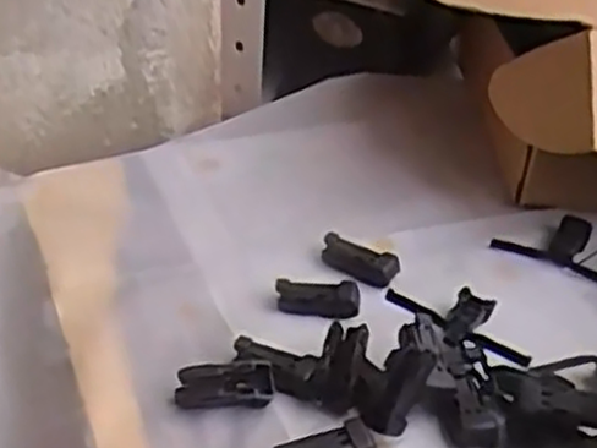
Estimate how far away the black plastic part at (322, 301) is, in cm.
52.0
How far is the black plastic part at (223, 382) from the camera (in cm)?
45.8
